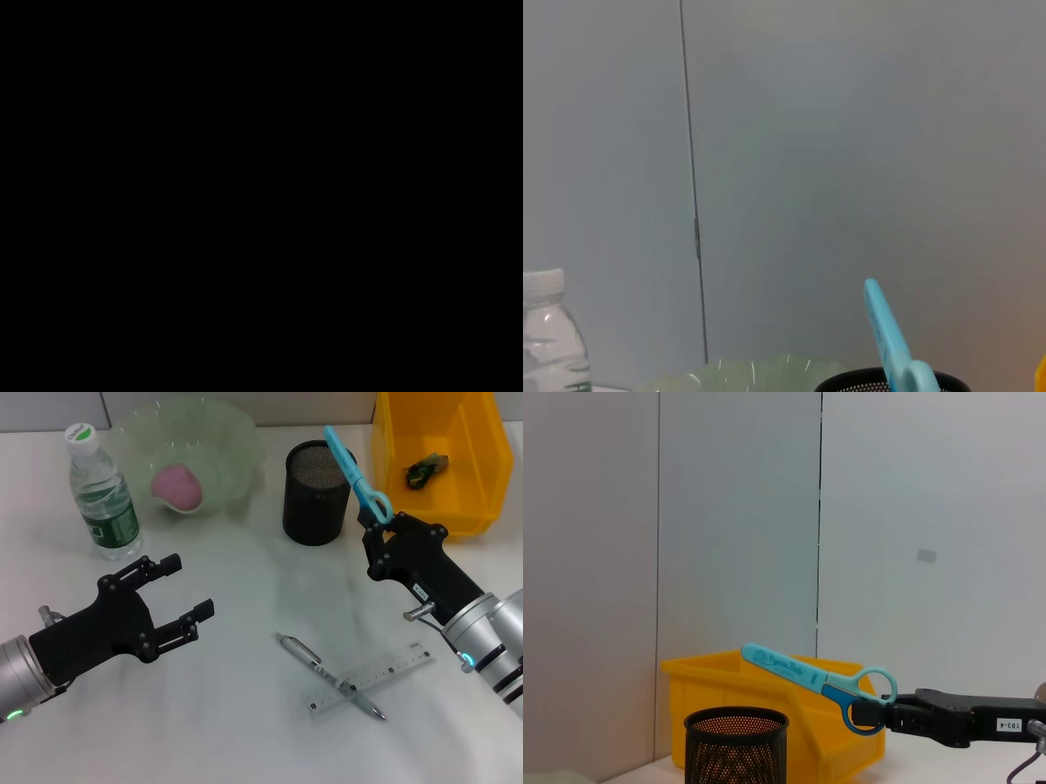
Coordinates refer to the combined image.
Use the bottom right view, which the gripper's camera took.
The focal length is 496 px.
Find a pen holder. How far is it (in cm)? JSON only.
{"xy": [737, 748], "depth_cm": 35.4}
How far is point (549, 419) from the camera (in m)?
0.467
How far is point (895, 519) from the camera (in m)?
0.861
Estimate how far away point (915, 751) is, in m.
0.646
